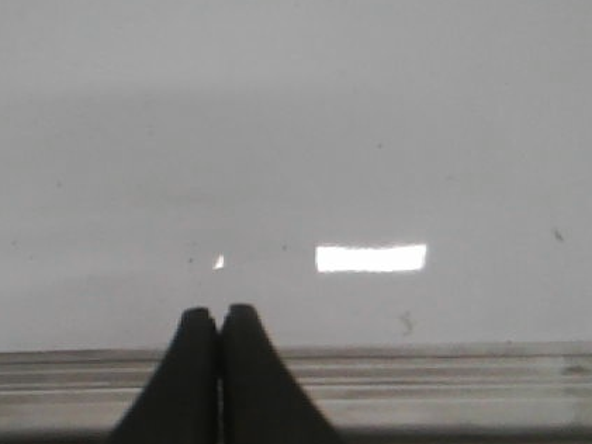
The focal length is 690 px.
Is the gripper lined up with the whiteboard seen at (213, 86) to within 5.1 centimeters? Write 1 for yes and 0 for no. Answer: 1
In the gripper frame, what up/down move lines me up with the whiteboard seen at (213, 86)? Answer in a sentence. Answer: For the arm to point straight at the whiteboard seen at (213, 86), its up/down shift in gripper coordinates is 3.0 centimeters up.
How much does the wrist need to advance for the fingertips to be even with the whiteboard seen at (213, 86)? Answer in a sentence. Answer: The gripper's remaining advance to be level with the whiteboard seen at (213, 86) is 6.9 centimeters.
